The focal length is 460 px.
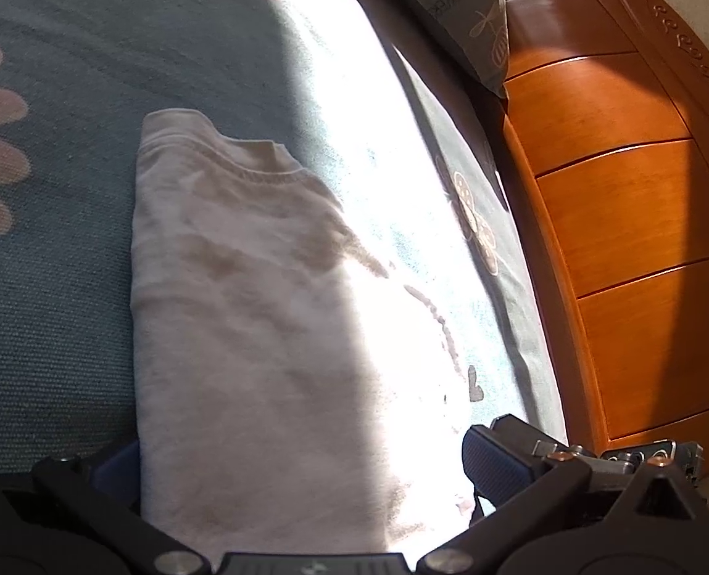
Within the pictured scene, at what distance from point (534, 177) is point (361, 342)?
773mm

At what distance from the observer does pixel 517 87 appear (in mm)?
920

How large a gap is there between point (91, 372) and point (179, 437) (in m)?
0.034

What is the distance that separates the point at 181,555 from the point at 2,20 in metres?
0.198

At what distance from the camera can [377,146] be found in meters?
0.380

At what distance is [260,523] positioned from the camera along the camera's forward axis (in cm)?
14.0

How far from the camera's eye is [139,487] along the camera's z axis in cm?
11.4

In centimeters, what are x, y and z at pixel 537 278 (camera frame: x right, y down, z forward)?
(33.8, -2.0, 81.5)

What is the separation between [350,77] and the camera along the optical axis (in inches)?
15.43

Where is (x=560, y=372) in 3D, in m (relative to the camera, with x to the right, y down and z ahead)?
(0.368, 0.144, 0.757)

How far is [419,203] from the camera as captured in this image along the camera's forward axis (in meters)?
0.422

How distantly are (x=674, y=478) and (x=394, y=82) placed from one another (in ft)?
1.684

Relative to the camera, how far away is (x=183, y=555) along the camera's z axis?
0.204ft

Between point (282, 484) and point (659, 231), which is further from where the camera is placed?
point (659, 231)

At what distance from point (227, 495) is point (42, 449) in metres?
0.060

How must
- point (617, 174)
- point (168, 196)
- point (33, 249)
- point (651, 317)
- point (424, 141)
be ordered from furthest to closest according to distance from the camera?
point (617, 174), point (651, 317), point (424, 141), point (168, 196), point (33, 249)

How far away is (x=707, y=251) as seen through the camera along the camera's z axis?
2.235 ft

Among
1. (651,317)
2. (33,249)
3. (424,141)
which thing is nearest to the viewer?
(33,249)

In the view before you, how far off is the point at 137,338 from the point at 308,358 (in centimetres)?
7.5

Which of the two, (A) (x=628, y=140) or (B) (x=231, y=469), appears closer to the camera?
(B) (x=231, y=469)

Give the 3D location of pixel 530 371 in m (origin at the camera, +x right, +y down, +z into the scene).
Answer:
(0.239, 0.110, 0.587)

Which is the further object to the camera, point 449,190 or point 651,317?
point 651,317

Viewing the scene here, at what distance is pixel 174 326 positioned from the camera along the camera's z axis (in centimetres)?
13.6
